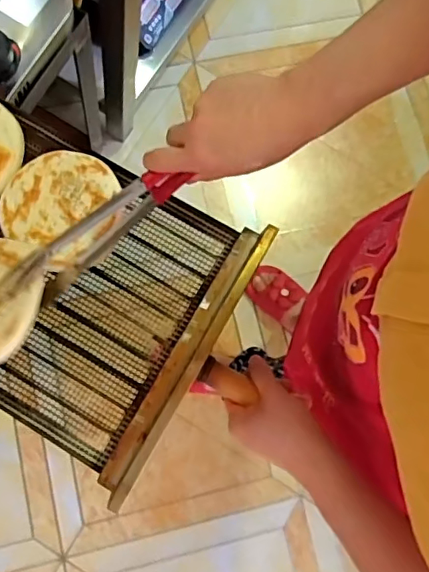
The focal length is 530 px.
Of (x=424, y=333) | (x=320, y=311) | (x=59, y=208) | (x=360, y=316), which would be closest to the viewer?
(x=424, y=333)

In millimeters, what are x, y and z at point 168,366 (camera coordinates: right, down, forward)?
(-44, 70, 495)

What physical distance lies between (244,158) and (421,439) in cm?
23.2

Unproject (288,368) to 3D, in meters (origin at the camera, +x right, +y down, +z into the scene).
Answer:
(0.086, 0.095, 0.672)

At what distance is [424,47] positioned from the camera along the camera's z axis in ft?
1.23

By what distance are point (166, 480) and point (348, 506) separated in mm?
852

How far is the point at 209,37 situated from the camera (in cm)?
133.9

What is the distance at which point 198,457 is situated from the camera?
123.4 centimetres

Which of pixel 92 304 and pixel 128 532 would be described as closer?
pixel 92 304

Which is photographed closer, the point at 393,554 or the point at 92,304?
the point at 393,554

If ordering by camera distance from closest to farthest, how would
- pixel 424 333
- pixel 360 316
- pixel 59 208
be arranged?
pixel 424 333
pixel 360 316
pixel 59 208

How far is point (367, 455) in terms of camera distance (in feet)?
1.66

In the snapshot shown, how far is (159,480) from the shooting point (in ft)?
4.01

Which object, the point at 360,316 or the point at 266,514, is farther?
the point at 266,514

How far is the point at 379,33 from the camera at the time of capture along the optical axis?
36.9 cm

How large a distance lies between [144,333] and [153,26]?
0.81m

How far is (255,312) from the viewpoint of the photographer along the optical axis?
1337 mm

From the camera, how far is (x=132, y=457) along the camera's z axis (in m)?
0.48

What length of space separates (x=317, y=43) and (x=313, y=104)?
1154 millimetres

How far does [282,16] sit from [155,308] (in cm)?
112.5

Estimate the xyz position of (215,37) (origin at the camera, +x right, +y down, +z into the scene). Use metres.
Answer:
(-0.002, -0.653, 1.344)

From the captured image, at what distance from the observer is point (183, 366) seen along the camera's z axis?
1.623 feet

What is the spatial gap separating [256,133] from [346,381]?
0.25 meters
